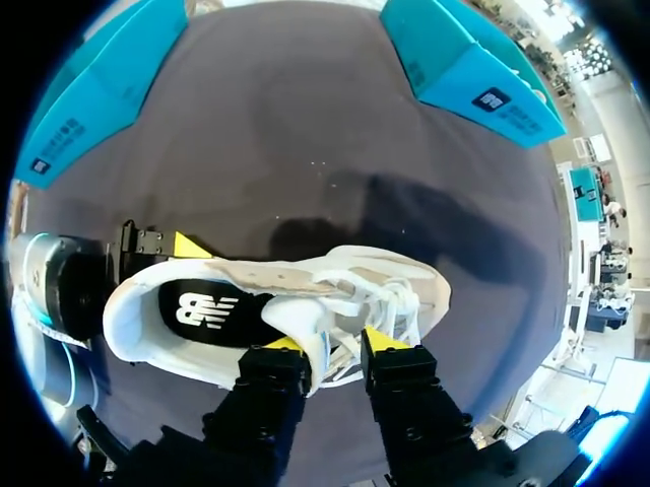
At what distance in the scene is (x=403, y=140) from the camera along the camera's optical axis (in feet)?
0.768

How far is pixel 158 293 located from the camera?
132mm

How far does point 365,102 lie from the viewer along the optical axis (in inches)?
8.78

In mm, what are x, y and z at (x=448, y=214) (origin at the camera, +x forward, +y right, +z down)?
(248, 141, -45)

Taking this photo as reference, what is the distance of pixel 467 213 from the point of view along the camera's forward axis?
0.845 ft

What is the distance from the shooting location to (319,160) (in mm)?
209

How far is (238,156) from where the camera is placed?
0.618 feet

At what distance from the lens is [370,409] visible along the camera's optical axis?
0.219 meters

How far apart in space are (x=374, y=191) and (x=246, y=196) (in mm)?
133

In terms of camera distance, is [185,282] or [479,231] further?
[479,231]

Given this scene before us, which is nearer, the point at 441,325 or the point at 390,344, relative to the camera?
the point at 390,344

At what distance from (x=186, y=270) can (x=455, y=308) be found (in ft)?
0.971

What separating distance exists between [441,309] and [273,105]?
0.277 m

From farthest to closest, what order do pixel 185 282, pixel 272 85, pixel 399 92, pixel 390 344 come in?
pixel 399 92, pixel 272 85, pixel 185 282, pixel 390 344

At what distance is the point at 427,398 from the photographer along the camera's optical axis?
6.0 cm

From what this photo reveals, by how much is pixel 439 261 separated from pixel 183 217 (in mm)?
293

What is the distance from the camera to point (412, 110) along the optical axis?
24.0cm

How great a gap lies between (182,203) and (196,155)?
0.177 ft

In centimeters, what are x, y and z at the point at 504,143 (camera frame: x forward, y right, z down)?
(29.8, 33.6, -21.6)

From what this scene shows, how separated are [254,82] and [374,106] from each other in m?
0.156

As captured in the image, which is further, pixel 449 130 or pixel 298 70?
pixel 449 130

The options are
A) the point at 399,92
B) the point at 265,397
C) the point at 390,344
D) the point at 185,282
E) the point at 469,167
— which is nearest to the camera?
the point at 265,397

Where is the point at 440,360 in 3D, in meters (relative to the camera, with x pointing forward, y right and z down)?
(0.245, 0.140, 0.155)
